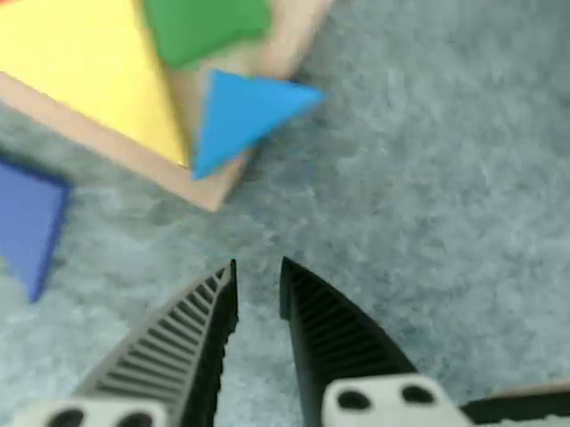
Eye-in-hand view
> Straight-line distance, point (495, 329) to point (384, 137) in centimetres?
About 7.7 centimeters
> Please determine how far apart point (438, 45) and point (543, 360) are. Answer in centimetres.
About 11.3 centimeters
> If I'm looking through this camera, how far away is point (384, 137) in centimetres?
About 13.0 centimeters
